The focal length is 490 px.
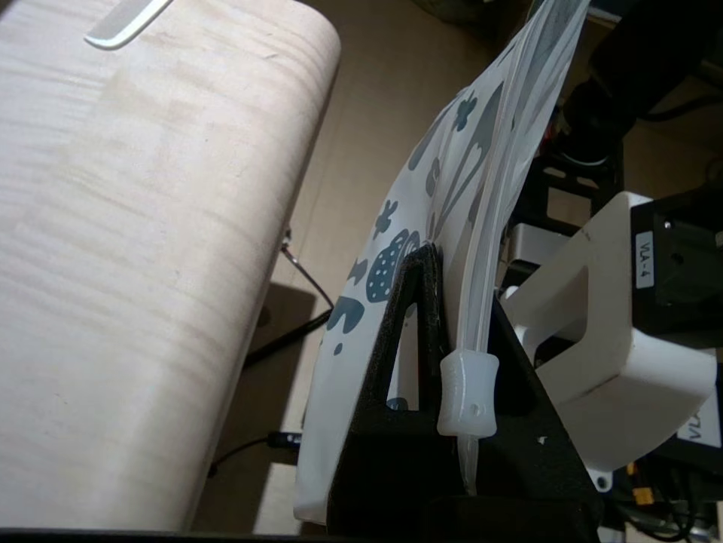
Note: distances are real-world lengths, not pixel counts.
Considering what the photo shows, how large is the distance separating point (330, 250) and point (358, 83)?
1.863ft

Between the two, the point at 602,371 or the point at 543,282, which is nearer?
the point at 602,371

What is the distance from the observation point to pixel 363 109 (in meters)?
1.411

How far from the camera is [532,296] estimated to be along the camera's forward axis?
0.462 metres

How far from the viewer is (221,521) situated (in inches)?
36.21

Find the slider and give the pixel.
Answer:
(469,397)

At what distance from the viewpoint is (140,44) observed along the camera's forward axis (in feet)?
1.181

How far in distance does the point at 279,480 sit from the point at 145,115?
817 millimetres

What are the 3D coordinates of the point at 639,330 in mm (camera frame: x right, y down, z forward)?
(166, 35, 278)

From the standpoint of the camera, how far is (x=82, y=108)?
32.8cm

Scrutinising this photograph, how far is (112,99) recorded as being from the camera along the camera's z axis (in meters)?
0.335

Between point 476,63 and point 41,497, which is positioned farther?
point 476,63

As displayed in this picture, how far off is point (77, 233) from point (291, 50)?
0.211m

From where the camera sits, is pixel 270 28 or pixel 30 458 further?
pixel 270 28

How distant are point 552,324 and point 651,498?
19.7cm

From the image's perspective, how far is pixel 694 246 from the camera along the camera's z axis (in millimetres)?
292

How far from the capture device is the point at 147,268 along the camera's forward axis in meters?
0.290

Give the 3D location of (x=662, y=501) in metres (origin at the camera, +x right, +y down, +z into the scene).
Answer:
(0.307, 0.235, 0.467)
